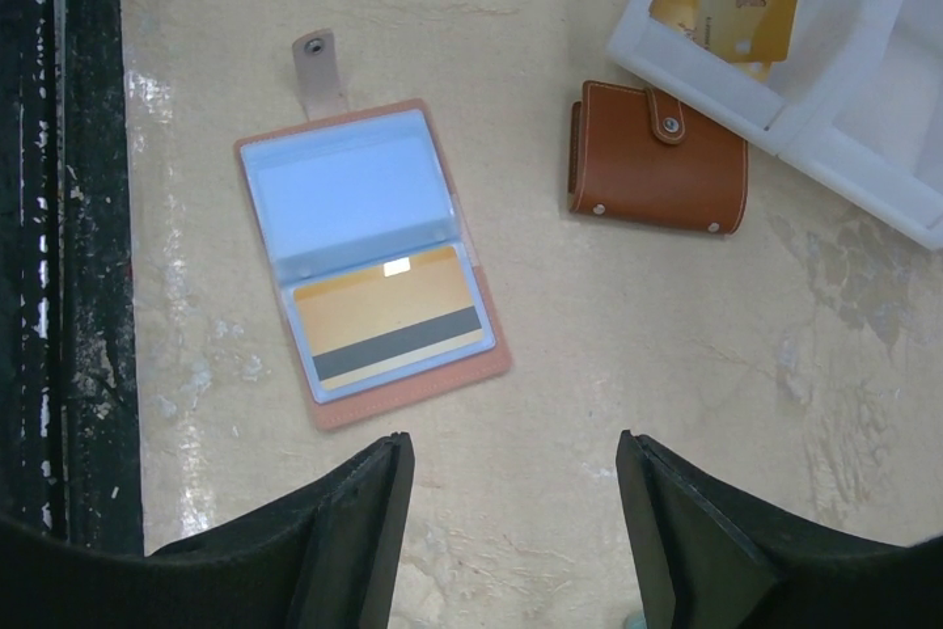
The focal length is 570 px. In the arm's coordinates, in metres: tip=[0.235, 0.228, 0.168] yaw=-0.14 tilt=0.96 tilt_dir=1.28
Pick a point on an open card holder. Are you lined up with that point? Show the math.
Open card holder: at (371, 257)
Going straight down, the gripper lands at: (451, 453)
Offset right in the image ≈ -0.046 m
Offset up in the image ≈ 0.099 m
Image right, in the arm's axes = (cos(yaw), sin(yaw)) = (cos(-0.14), sin(-0.14)) = (0.990, -0.140)
Image up, in the arm's axes = (-sin(yaw), cos(yaw)) = (0.140, 0.990)
Move = offset right × image right + offset up × image up = -0.046 × (0.990, -0.140) + 0.099 × (0.140, 0.990) = (-0.032, 0.104) m
Goal = tip + move = (0.235, 0.228) + (-0.032, 0.104) = (0.203, 0.332) m
Length of the move = √((-0.032)² + 0.104²) = 0.109 m
Lined up (within 0.02 m)? 0.109 ≥ 0.02, so no
